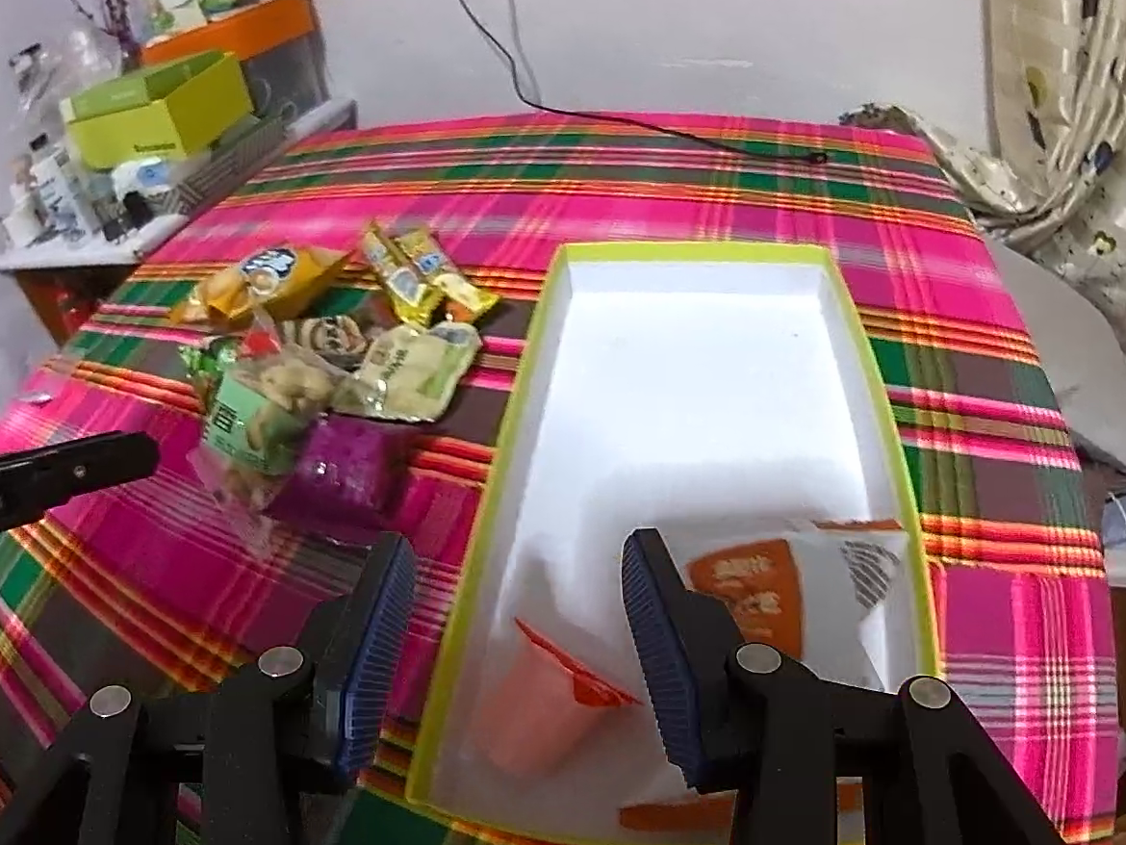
Prompt: I'm about to grab the purple packet. How wide is it?
[a] 1.8 in
[b] 0.9 in
[c] 0.4 in
Response: a

Prompt: Now find how far the purple packet at (342, 486) is from the shallow lime-edged white box at (700, 391).
[a] 3.2 in
[b] 6.6 in
Response: b

Prompt: Do you think the shallow lime-edged white box at (700, 391) or the purple packet is closer to the camera?
[a] the purple packet
[b] the shallow lime-edged white box
Response: a

